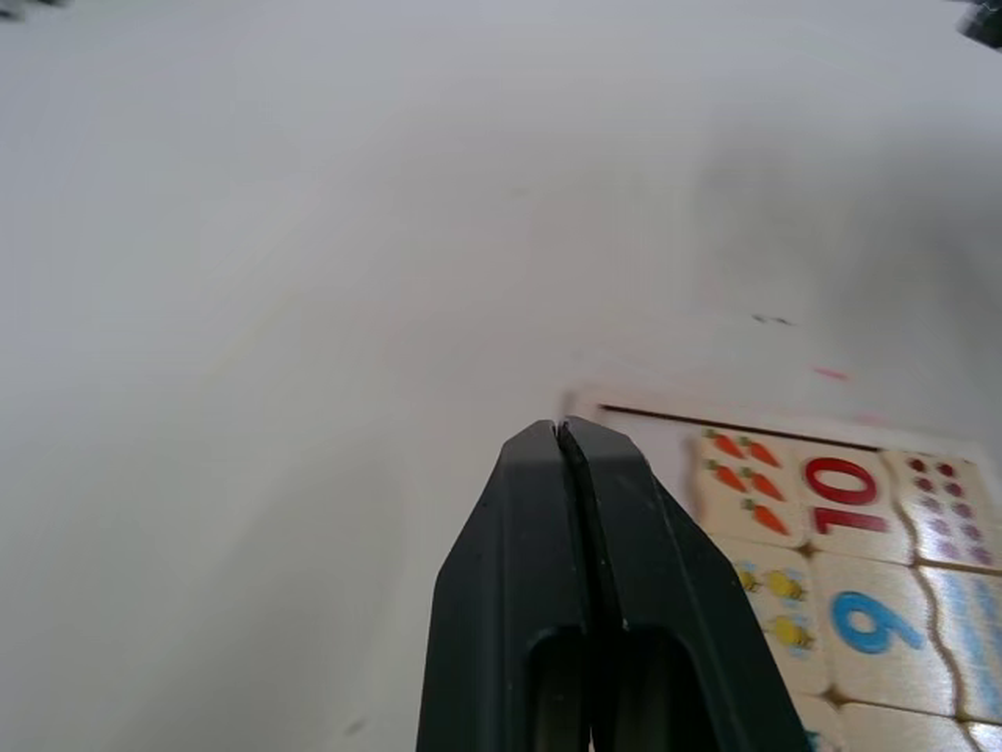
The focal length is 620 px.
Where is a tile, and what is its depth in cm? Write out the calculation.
Location: (885, 658)
Edge pixels: (867, 561), (898, 706)
Apparent size = √((898 − 867)² + (706 − 561)²) = 148 px
Actual size ≈ 3.4 cm
Depth = focal length × actual size / apparent size = 620 × 3.4 / 148 = 14.2 cm
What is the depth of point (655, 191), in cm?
27.4
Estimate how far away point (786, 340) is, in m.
0.218
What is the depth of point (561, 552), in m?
0.064
